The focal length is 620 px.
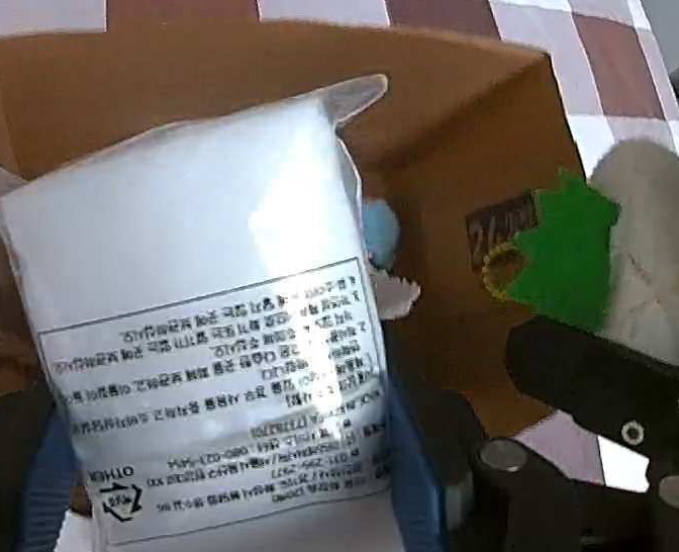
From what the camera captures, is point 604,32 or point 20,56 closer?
point 20,56

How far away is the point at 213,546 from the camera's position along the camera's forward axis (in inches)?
3.97

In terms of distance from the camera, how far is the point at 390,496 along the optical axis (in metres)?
0.107

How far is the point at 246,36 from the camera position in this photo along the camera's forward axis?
0.706ft

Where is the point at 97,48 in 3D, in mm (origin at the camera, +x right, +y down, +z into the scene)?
(-84, -79, 195)

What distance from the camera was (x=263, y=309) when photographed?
99 millimetres

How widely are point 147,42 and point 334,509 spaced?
0.557ft

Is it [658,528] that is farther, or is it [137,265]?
[137,265]

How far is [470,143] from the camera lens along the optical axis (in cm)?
32.4

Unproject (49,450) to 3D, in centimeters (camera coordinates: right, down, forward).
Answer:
(-4.2, 2.7, 8.3)

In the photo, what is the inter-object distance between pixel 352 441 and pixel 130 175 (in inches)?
2.27

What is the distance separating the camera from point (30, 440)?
0.264 feet

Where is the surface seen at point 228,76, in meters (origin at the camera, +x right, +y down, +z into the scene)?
(-0.043, -0.079, 0.236)

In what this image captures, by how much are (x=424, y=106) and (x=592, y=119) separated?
0.261 m

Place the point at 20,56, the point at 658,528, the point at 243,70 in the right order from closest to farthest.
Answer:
the point at 658,528, the point at 20,56, the point at 243,70

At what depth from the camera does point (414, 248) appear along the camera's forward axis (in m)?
0.378

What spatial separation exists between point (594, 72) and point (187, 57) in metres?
0.421

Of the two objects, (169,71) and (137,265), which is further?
(169,71)

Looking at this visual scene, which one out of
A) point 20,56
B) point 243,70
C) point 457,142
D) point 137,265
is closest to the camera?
point 137,265

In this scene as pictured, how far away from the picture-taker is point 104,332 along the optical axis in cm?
9.4

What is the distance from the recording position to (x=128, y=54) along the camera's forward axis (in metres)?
0.204

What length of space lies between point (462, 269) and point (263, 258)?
0.845ft

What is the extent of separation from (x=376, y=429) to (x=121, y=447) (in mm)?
43
